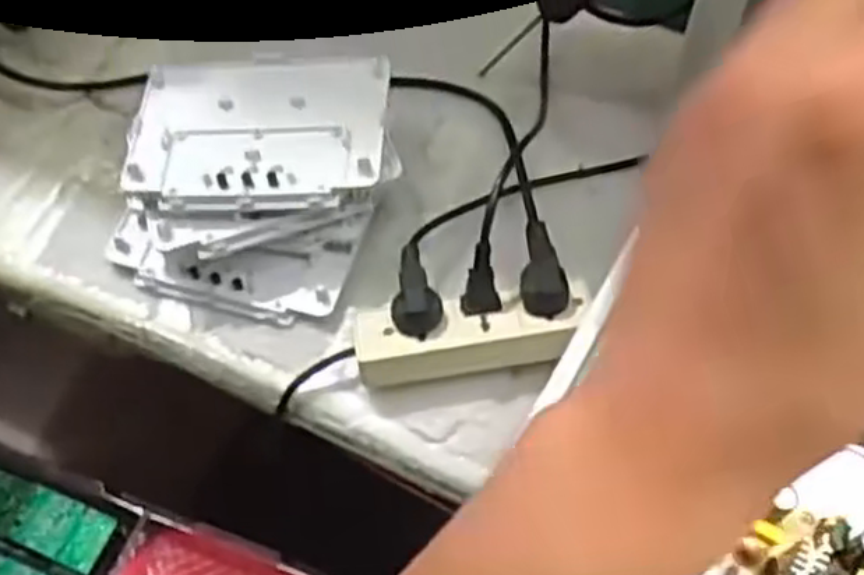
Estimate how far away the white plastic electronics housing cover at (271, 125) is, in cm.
71.9
